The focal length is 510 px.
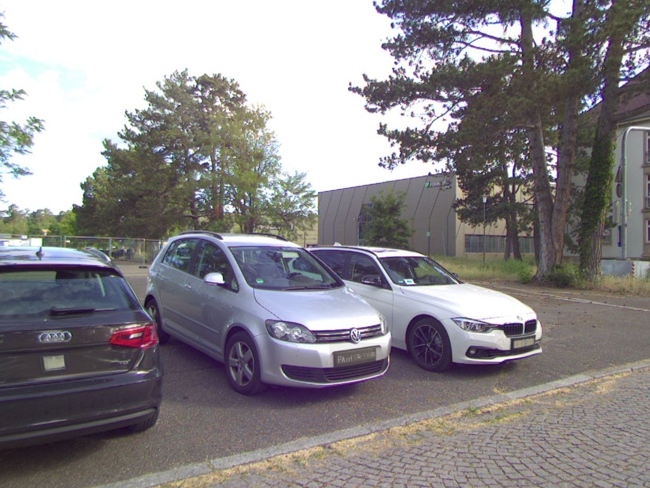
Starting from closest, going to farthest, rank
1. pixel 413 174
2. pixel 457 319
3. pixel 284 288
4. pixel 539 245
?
pixel 284 288 < pixel 457 319 < pixel 539 245 < pixel 413 174

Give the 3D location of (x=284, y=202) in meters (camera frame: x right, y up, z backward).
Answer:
(-3.61, 3.45, -44.03)

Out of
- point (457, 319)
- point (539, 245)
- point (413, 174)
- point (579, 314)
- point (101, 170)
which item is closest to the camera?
point (457, 319)

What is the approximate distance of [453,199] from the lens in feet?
164

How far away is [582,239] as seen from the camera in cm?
1942

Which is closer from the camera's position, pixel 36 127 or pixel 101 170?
pixel 36 127

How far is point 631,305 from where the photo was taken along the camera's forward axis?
12.9 metres

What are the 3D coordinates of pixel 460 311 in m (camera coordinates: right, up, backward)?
(1.63, -0.79, -6.26)

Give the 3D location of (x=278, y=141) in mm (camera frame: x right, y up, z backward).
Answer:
(-4561, 9574, -49207)

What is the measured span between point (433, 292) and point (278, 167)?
41.6 meters

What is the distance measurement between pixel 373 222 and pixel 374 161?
27763 mm

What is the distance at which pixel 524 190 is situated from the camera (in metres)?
41.4

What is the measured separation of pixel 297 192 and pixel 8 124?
36.8 meters

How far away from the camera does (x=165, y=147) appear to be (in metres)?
53.3

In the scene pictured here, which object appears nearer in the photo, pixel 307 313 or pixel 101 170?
pixel 307 313

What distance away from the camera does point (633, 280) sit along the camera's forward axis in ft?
57.6

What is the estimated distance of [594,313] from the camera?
11342 mm

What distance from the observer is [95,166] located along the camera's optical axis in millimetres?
71738

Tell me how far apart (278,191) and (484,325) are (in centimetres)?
4024

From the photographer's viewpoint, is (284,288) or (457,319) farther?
(457,319)

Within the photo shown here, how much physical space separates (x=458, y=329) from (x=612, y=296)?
35.5ft

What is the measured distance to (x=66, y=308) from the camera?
332cm

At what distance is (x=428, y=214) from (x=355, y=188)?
47.2 feet
